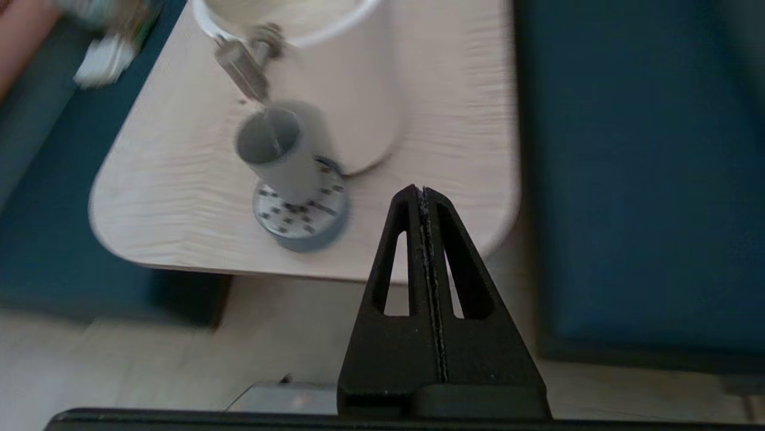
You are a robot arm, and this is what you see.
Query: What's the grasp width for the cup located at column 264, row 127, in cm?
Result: 6.8 centimetres
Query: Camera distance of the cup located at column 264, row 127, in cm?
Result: 43.5 centimetres
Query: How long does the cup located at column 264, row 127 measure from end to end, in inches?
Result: 4.7 inches
